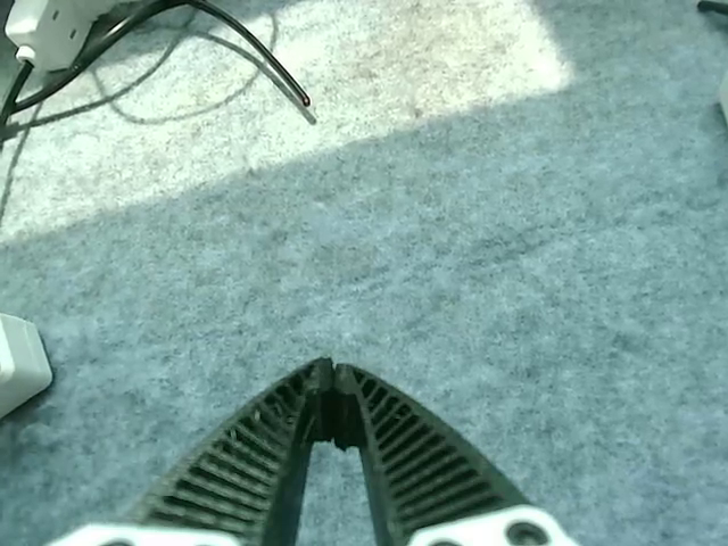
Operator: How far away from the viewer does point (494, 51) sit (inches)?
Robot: 9.0
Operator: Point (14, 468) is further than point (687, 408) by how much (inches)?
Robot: 0.9
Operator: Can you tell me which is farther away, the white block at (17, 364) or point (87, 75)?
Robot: point (87, 75)
